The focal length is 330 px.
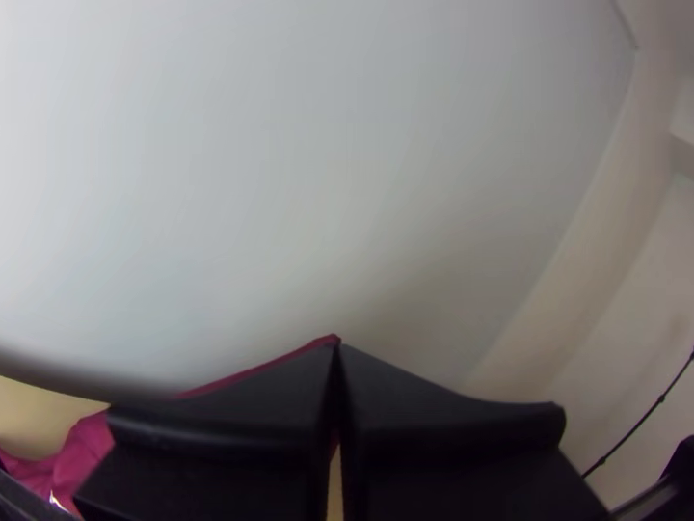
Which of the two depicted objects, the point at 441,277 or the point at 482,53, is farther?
the point at 441,277

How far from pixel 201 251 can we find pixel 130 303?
0.156 m

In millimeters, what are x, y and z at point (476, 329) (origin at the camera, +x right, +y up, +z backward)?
(350, -184, -835)

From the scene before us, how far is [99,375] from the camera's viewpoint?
482 millimetres

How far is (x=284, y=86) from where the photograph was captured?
0.398 m

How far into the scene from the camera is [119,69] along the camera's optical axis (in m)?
0.299

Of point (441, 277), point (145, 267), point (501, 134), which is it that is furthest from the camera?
point (441, 277)

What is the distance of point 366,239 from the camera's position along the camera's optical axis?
0.563 meters

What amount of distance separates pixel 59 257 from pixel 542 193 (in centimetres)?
97.3

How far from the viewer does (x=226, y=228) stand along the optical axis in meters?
0.462

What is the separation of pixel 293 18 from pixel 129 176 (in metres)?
0.306

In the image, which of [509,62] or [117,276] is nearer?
[117,276]

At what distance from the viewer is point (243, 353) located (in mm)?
583

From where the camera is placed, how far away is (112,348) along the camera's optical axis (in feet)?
1.544

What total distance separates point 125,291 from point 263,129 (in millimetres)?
328

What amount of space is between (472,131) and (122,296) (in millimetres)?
657

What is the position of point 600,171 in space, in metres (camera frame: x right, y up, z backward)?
(0.766, 0.270, -0.758)

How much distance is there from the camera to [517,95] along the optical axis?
53.2cm

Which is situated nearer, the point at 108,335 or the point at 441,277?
the point at 108,335

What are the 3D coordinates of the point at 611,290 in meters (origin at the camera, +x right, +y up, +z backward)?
(1.296, -0.140, -1.239)

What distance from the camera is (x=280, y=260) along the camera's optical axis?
52.1 centimetres

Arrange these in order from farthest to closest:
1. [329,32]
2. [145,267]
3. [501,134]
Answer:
[501,134] > [145,267] > [329,32]

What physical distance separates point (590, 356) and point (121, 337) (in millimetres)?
1959
